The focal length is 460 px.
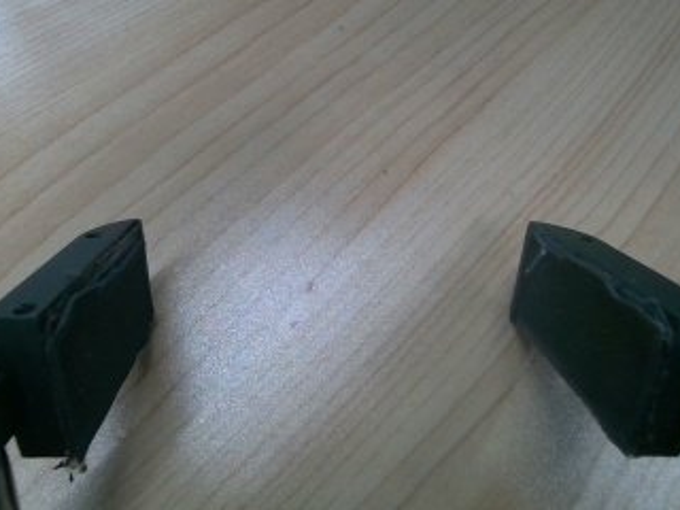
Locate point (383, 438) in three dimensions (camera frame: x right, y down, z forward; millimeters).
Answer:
(9, 37, 94)

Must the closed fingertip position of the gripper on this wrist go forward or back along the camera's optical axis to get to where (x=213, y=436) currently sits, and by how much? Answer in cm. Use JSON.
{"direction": "back", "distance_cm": 2.1}

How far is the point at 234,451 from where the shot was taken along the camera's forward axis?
9.0 cm

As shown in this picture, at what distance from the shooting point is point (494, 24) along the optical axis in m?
0.15

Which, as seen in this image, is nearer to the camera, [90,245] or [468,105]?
[90,245]

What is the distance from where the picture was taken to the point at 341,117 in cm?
12.7

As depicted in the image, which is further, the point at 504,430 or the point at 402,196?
the point at 402,196

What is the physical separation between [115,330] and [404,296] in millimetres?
62

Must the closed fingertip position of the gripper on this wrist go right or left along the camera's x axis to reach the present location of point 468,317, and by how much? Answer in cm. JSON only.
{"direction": "right", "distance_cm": 2.8}

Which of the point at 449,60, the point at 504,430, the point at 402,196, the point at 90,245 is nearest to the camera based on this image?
the point at 90,245

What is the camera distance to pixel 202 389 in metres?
0.09

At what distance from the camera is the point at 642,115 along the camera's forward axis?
137mm

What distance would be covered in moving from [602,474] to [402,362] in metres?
0.04

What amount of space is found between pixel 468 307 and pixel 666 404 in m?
0.04

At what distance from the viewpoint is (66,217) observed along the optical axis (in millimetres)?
107

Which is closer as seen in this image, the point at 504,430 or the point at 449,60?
the point at 504,430

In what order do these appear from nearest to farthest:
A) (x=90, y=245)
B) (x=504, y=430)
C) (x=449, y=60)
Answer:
(x=90, y=245), (x=504, y=430), (x=449, y=60)

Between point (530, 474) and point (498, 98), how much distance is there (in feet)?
0.32

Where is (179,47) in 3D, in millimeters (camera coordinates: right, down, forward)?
(-48, -61, 133)

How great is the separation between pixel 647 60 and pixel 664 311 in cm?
11.5

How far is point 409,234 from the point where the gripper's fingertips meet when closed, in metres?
0.02

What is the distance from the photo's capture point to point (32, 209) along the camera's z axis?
0.11 meters

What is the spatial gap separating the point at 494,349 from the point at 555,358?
0.065 feet

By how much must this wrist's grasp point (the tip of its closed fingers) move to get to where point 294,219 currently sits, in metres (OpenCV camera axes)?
(-0.012, -0.011, 0.001)

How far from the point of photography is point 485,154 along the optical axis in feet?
0.41

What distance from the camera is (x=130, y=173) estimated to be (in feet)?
0.37

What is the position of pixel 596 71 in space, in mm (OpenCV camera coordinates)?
(76, -55, 143)
